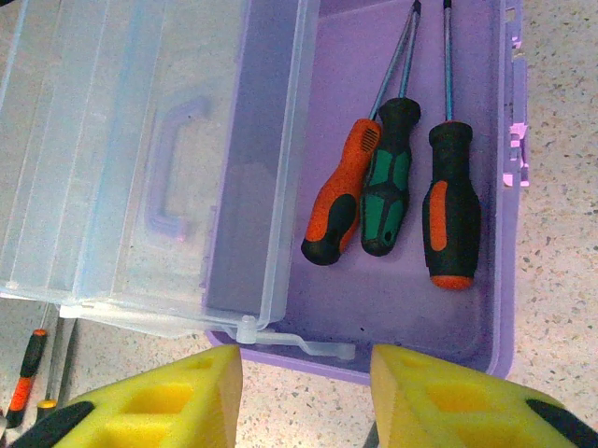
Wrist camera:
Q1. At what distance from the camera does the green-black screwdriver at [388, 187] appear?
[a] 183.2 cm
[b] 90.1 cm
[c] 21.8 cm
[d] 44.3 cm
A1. c

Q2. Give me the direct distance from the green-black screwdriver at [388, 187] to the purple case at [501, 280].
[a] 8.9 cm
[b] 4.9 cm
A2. a

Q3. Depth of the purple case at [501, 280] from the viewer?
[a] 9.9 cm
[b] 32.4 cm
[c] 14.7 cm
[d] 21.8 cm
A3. c

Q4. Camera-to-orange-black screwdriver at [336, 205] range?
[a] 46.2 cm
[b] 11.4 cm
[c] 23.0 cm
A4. c

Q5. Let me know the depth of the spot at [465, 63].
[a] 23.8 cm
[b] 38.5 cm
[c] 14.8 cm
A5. a

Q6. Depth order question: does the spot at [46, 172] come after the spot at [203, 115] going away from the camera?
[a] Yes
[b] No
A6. b

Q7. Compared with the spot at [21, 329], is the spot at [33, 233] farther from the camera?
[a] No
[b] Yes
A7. a

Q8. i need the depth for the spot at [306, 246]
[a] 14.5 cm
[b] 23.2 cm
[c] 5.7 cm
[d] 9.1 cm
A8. b

